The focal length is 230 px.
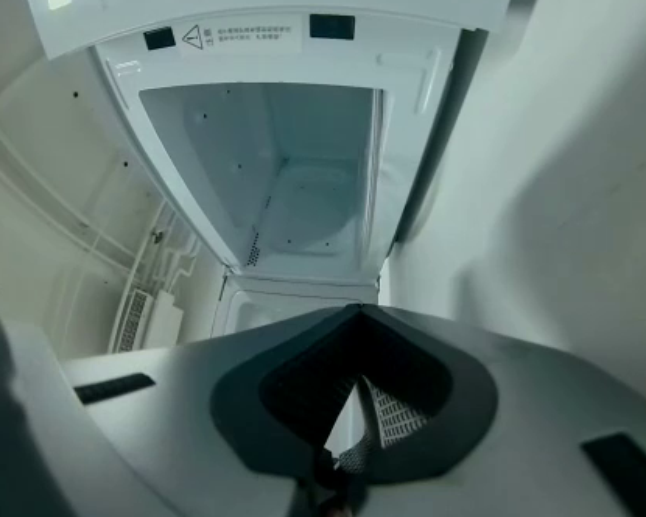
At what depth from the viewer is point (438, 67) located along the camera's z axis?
0.086 metres

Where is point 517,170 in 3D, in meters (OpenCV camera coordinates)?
(0.085, -0.035, 0.077)

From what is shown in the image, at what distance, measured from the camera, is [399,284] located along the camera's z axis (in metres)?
0.307

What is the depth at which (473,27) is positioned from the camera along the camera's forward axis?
0.047 m

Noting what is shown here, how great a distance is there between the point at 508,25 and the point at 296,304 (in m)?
0.366

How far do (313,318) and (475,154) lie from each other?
0.124 metres

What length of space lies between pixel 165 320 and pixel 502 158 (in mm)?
3196

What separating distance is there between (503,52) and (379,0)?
0.240 feet

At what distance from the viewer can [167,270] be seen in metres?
2.638

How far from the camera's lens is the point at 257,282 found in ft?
1.199

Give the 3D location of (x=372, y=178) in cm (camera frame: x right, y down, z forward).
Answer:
(3.9, -6.3, 17.5)

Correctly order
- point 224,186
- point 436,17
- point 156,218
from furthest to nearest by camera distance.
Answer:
point 156,218, point 224,186, point 436,17

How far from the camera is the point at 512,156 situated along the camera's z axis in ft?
0.255

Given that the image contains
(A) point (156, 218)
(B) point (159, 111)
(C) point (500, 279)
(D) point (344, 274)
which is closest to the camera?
(C) point (500, 279)

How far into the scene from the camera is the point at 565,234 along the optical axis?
0.055 m

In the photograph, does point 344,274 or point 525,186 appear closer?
point 525,186

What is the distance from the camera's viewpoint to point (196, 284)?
9.459ft

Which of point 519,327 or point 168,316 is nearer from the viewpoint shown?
point 519,327

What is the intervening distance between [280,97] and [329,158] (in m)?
0.161

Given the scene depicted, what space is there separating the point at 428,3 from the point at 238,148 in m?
0.336

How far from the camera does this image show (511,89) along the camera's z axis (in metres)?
0.067

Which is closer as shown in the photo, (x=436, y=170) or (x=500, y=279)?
(x=500, y=279)

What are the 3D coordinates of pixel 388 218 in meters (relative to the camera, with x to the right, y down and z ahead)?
(0.061, -0.036, 0.213)
